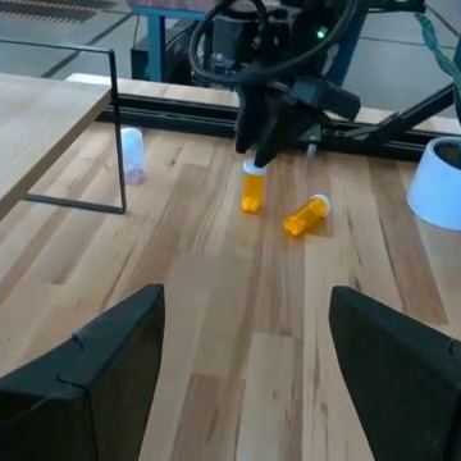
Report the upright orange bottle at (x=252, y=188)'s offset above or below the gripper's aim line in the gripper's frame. down 0.059 meters
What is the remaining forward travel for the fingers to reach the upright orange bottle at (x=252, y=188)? 0.370 meters
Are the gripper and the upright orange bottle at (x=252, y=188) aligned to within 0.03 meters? no
